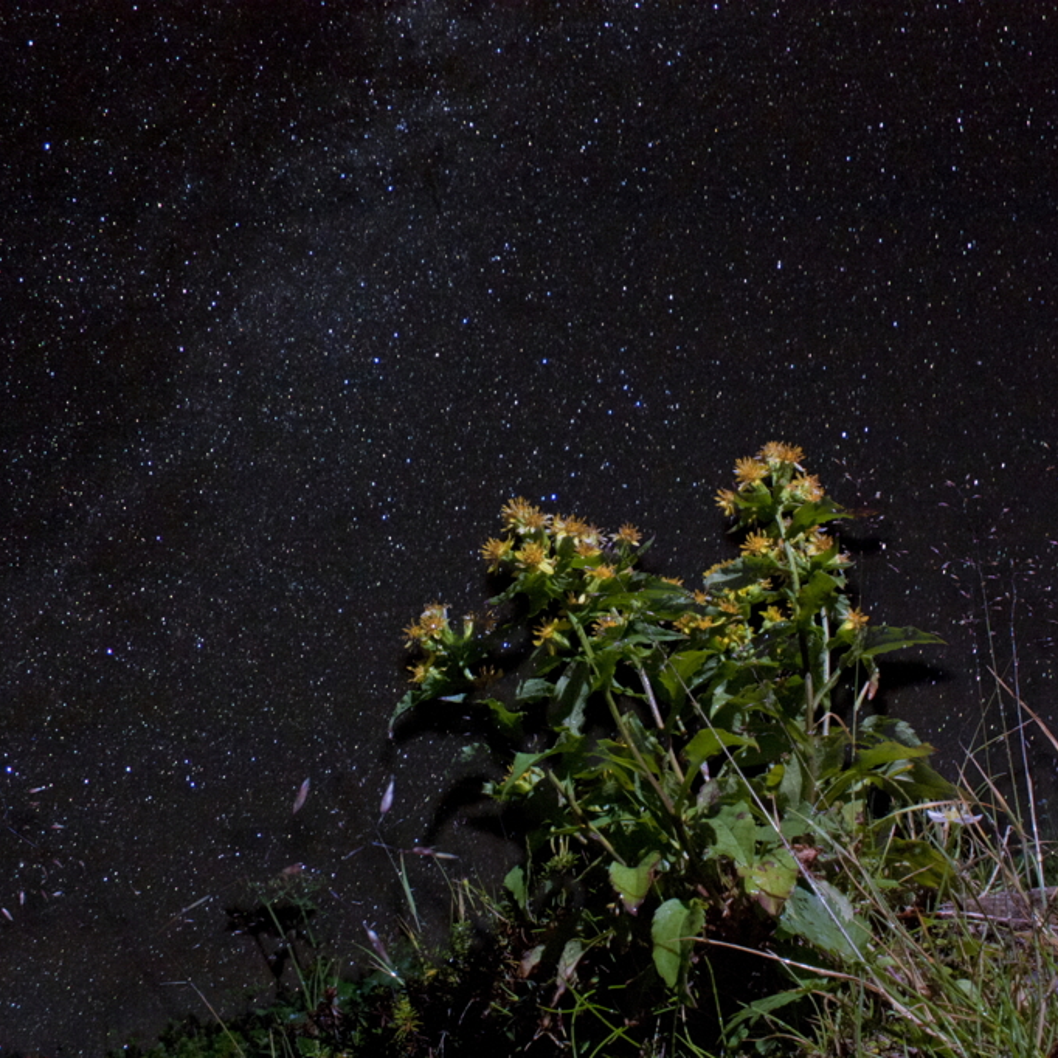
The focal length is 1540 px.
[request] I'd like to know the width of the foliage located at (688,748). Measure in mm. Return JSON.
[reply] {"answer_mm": 322}
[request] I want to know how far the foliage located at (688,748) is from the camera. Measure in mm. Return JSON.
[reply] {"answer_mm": 816}
